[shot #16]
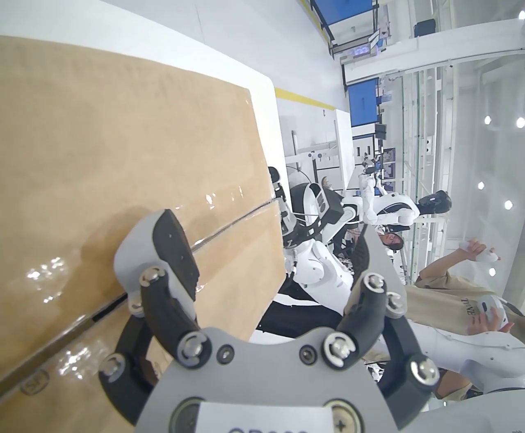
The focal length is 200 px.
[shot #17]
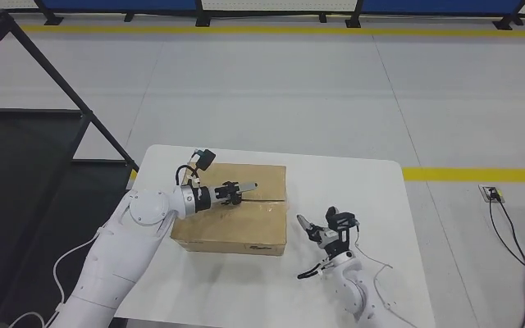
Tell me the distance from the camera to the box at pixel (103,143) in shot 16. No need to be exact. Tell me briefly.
9 centimetres.
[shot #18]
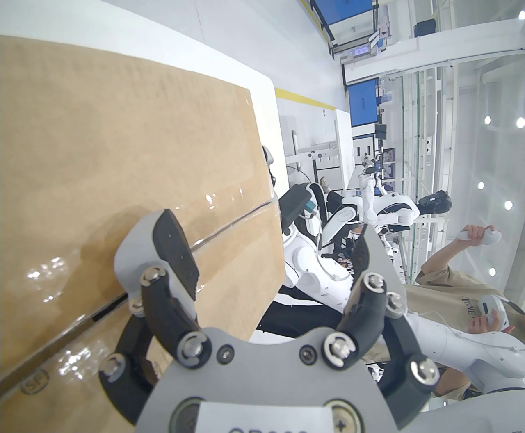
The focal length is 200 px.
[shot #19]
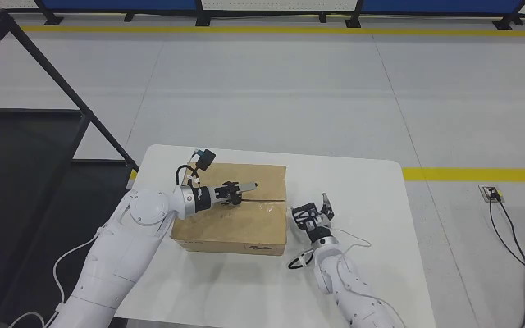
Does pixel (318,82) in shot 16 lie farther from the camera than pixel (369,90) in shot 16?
nope
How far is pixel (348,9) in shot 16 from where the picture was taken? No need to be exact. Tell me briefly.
325 centimetres from the camera.
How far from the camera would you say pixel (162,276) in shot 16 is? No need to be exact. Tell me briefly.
About 8 centimetres.
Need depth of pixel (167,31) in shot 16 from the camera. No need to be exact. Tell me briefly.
Pixel (167,31) in shot 16 sits about 29 centimetres away.
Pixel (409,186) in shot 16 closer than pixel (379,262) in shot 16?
nope
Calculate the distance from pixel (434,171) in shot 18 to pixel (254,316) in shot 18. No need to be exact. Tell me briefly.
roughly 727 centimetres
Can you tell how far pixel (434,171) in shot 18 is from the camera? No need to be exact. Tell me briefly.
Approximately 543 centimetres.
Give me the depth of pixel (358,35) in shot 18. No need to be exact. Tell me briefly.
Around 419 centimetres.
